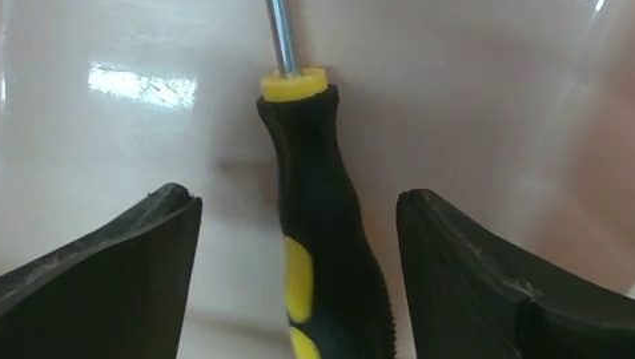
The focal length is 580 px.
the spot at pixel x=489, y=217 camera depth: 17.0cm
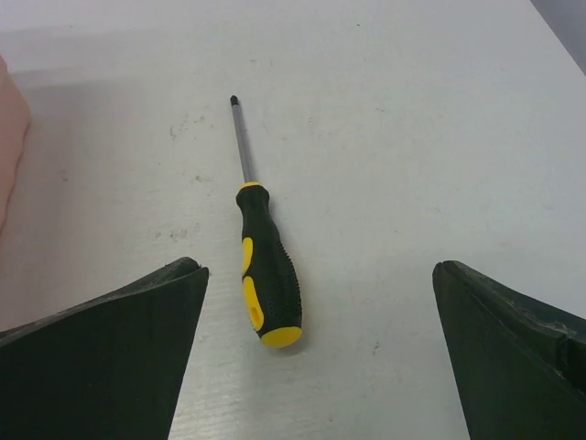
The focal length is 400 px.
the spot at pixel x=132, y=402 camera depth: 10.0cm
